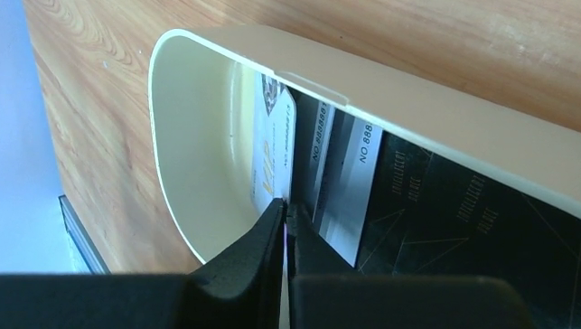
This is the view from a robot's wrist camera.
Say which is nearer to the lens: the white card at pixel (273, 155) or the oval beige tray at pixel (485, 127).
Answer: The oval beige tray.
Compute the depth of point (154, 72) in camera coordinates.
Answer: 6.3in.
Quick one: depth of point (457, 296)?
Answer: 1.3in.
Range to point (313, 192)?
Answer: 5.9in.
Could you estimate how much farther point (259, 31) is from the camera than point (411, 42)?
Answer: 1.0in.
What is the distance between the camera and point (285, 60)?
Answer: 4.4in.
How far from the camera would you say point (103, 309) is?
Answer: 1.3in.
